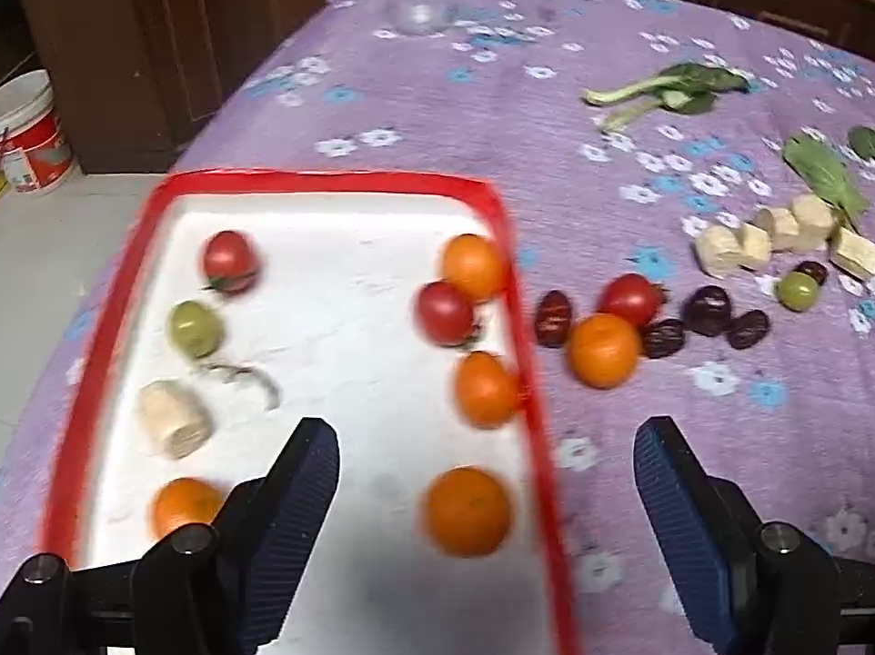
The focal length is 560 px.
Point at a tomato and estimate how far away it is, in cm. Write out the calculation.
Location: (633, 299)
Edges: (604, 287), (659, 310)
Apparent size = √((659 − 604)² + (310 − 287)²) = 60 px
True size ≈ 3.2 cm
Depth = focal length × true size / apparent size = 560 × 3.2 / 60 = 29.9 cm
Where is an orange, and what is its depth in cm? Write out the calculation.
Location: (605, 351)
Edges: (587, 386), (618, 316)
Apparent size = √((618 − 587)² + (386 − 316)²) = 77 px
True size ≈ 3.7 cm
Depth = focal length × true size / apparent size = 560 × 3.7 / 77 = 26.9 cm
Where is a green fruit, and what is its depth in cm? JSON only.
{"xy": [799, 289], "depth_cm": 30.8}
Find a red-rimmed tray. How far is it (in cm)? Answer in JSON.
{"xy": [515, 270], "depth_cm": 28.4}
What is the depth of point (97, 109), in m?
1.319
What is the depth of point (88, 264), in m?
1.260
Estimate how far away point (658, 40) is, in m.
0.574
